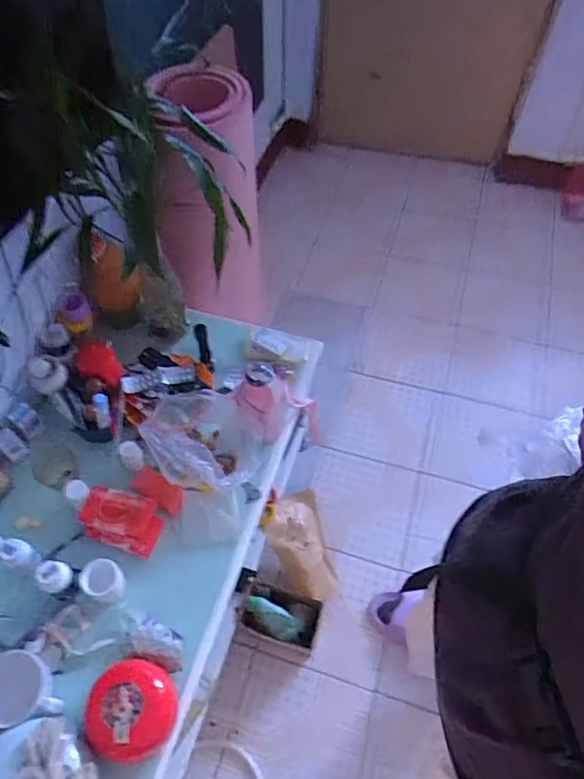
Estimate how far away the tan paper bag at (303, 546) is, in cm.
137.5
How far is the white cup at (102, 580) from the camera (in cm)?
95.7
